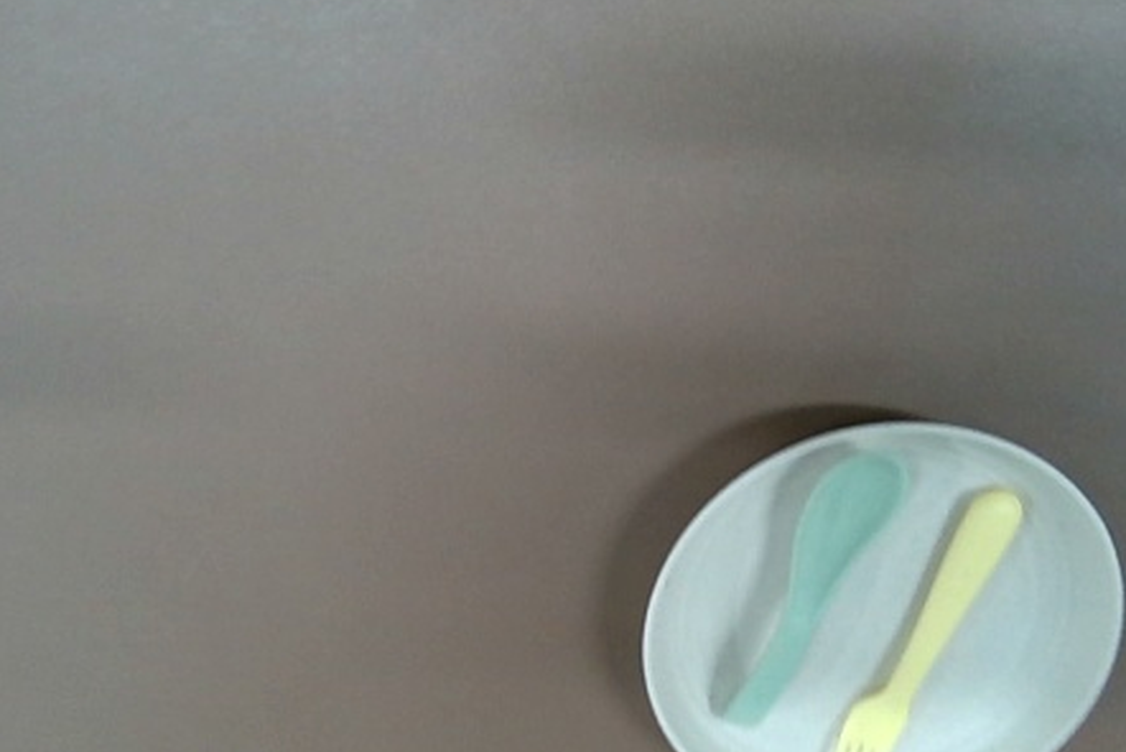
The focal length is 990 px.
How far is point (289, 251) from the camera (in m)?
0.38
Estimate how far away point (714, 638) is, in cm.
43.6
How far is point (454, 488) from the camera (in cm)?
41.3
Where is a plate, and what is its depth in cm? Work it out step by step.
Pixel: (1020, 676)
Endpoints: (645, 625), (1119, 625)
Apparent size = 1119 - 645 = 474 px
Real size ≈ 19.9 cm
Depth = focal length * real size / apparent size = 990 * 19.9 / 474 = 41.6 cm
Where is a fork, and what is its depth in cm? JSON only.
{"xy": [987, 526], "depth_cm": 40.7}
